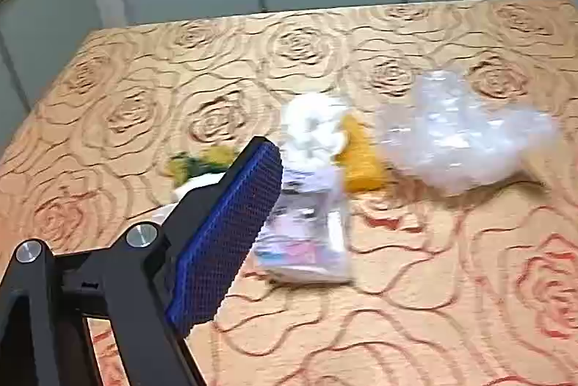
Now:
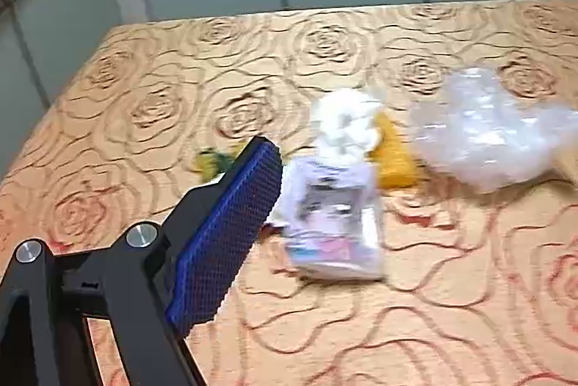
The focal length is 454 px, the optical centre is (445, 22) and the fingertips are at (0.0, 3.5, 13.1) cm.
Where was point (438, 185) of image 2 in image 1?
[405, 188]
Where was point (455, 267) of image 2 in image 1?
[423, 270]
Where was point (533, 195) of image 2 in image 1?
[501, 197]
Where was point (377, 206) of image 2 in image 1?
[344, 210]
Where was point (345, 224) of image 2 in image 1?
[311, 228]
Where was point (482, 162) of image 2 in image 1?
[447, 165]
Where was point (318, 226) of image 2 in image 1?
[284, 230]
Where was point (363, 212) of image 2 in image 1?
[329, 215]
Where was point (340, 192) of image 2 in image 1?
[306, 196]
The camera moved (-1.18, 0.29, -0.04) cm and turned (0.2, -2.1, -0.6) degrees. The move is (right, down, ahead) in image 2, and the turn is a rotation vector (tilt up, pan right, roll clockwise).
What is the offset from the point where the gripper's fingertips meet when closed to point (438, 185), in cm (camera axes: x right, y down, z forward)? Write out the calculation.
Match in image 1: (405, 188)
Lens distortion: small
With the camera's turn undone = (405, 188) rotated by (-0.2, 2.1, 0.6) degrees = (420, 189)
Parallax in x = 420 − 438 = -18 px
Pixels from centre = 420 − 445 = -25 px
Depth = (focal length × move right − pixels from centre × move ahead) ÷ parallax = (454 × (-1.18) − (-25) × (-0.04)) ÷ (-18) = (-535.72 − 1) ÷ (-18) = -536.72 ÷ (-18) = 29.8 cm
Right of the camera ≈ -0.5 cm
Down from the camera ≈ 11.2 cm
From the fingertips = (right, down, depth) − fingertips = (-0.5, 11.2, 29.8) − (0.0, 3.5, 13.1) = (-0.5, 7.7, 16.7) cm
Is that point where the fingertips would close? no
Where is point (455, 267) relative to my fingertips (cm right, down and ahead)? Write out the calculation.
Match in image 1: (423, 270)
Lens distortion: too large to triangulate
Depth by eye ≈ 23.8 cm
Right of the camera ≈ 0.6 cm
Down from the camera ≈ 14.3 cm
From the fingertips = (right, down, depth) − fingertips = (0.6, 14.3, 23.8) − (0.0, 3.5, 13.1) = (0.6, 10.8, 10.7) cm
Is that point where the fingertips would close? no
